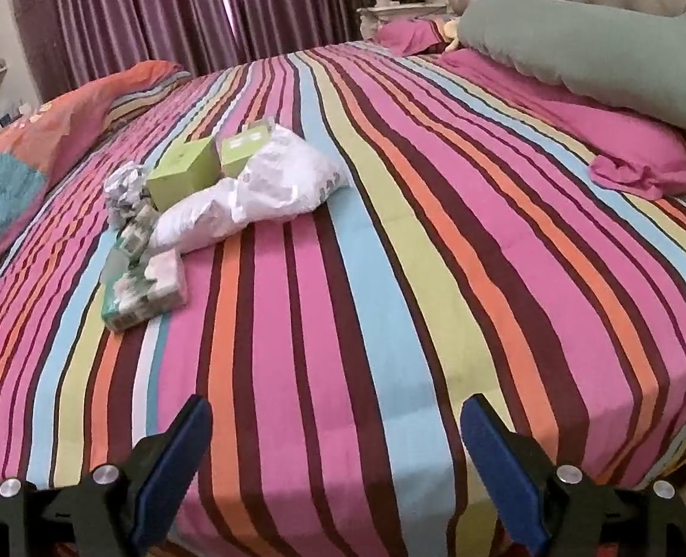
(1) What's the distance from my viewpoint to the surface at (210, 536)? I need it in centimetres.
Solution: 17.1 centimetres
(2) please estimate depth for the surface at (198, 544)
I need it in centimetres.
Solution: 17.9 centimetres
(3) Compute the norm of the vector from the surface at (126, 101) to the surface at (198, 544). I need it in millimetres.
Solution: 1165 millimetres
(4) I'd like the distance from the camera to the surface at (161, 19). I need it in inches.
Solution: 77.4 inches
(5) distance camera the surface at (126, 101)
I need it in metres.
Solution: 0.896 metres
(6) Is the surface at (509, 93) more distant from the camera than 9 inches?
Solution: Yes
